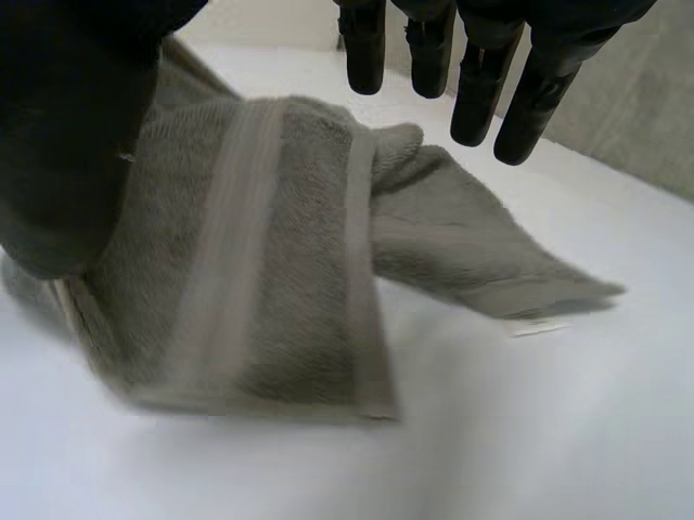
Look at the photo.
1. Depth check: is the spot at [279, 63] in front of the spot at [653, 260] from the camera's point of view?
no
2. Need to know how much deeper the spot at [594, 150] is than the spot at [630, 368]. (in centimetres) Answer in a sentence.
It's 33.2 cm deeper.
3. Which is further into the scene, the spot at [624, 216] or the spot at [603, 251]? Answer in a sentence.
The spot at [624, 216] is further.
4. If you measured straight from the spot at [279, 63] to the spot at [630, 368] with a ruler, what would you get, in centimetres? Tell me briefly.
Just about 66.0 cm.
